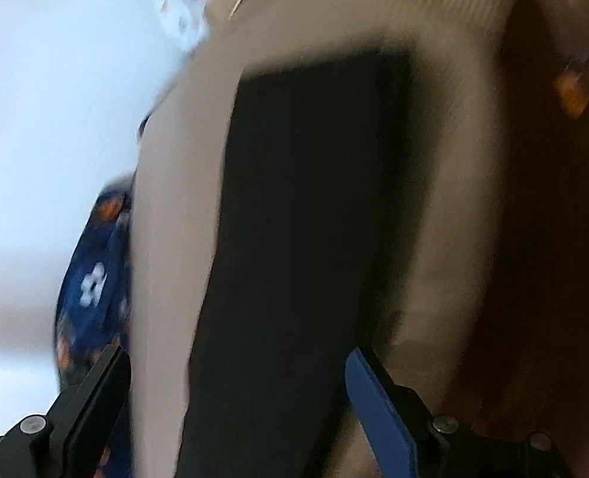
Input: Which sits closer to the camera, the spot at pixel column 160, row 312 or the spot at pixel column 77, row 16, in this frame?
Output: The spot at pixel column 160, row 312, I think.
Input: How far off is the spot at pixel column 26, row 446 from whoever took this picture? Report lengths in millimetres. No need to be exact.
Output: Somewhere near 51 mm.
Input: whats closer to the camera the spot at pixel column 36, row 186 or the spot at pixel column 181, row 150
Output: That's the spot at pixel column 181, row 150.
